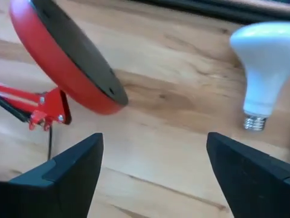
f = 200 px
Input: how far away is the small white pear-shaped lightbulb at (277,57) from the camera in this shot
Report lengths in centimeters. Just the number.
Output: 19.8
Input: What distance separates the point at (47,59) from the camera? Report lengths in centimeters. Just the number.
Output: 13.8
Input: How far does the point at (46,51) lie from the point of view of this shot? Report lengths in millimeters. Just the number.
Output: 137
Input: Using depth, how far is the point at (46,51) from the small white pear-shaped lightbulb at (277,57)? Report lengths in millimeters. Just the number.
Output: 213
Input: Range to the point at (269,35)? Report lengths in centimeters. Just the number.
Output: 19.1
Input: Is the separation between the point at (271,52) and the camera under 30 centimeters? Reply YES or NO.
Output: YES
